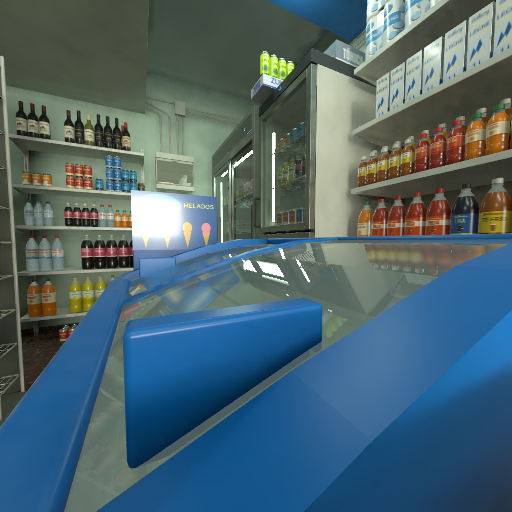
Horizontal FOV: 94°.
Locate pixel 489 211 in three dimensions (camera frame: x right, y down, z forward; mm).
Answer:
(841, -160, 859)

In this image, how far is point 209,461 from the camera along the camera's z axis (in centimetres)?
9.6

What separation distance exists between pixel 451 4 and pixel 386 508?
5.205ft

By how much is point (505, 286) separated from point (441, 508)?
0.126 m

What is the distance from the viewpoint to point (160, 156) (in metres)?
2.720

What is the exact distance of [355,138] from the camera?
146.5 centimetres

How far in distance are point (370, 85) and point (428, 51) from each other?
50.8 cm

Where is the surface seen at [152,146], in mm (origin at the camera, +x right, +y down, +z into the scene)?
(-1206, -1276, 2779)

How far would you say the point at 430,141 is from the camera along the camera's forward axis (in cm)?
112.1

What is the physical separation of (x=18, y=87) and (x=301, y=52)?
9.041 ft

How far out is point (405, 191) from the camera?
134.0 cm

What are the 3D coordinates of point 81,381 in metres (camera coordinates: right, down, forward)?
(-0.163, 0.117, 0.223)

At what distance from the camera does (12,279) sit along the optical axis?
130.7cm

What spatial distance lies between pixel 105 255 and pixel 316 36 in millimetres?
2928

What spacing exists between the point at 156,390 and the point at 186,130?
10.961 feet

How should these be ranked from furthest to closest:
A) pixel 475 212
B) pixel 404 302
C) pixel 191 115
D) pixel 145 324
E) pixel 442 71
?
pixel 191 115 → pixel 442 71 → pixel 475 212 → pixel 404 302 → pixel 145 324

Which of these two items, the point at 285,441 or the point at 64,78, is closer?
the point at 285,441

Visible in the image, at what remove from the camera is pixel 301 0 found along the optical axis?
5.217 feet

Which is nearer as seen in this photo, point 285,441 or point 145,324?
point 285,441

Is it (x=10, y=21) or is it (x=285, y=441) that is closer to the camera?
(x=285, y=441)

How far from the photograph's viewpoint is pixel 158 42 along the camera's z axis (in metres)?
2.317

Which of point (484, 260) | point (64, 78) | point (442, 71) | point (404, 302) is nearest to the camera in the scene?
point (404, 302)

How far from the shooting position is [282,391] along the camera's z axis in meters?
0.117
